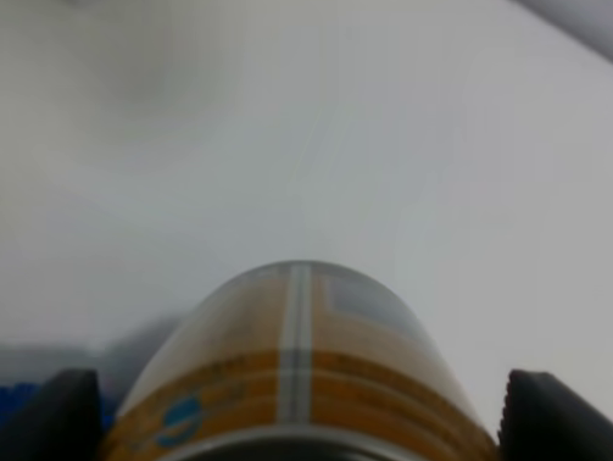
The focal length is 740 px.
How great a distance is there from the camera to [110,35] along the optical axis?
1.120 feet

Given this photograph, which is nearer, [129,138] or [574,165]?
[129,138]

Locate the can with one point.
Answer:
[299,400]

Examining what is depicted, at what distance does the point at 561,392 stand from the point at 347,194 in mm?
262

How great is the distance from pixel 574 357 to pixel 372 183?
143mm

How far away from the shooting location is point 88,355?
34.3 cm

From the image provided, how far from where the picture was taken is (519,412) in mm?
112

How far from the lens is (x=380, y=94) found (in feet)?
1.218

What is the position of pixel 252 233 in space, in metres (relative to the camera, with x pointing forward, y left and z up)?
(0.359, 0.026, -0.001)

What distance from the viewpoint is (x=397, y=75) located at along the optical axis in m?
0.373

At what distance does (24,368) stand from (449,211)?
0.218 meters

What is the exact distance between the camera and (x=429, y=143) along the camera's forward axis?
14.87 inches

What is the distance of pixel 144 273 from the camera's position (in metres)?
0.347

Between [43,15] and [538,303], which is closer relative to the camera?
[43,15]

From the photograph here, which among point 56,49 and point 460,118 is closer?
point 56,49

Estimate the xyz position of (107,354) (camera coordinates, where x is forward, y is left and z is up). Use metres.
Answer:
(0.345, 0.093, -0.058)

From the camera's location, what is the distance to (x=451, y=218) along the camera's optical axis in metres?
0.381

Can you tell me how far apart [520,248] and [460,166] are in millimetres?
54
